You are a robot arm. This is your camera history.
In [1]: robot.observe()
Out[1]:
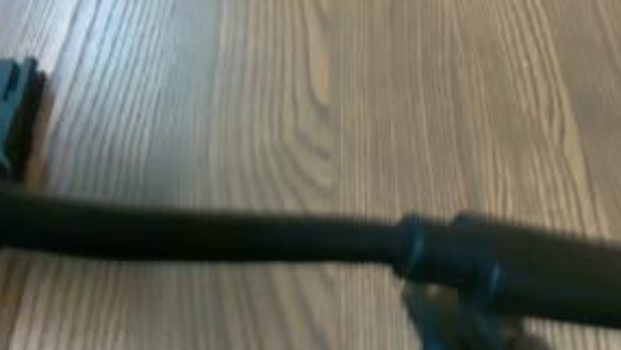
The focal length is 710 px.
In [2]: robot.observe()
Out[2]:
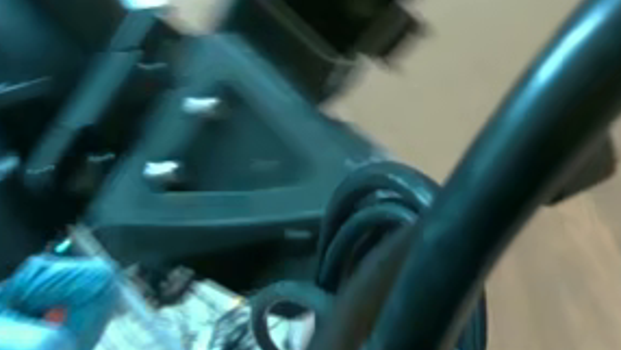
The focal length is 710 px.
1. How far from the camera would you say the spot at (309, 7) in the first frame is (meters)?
0.555
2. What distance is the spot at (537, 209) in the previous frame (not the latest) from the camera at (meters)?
0.413
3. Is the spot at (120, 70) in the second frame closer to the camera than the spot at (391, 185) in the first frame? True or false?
True.
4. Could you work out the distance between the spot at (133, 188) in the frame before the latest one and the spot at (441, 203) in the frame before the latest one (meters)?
0.197
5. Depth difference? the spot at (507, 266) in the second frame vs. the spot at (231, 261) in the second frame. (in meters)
0.599
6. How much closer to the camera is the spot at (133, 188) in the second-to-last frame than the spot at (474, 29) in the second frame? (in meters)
0.385
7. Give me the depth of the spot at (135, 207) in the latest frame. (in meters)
0.194
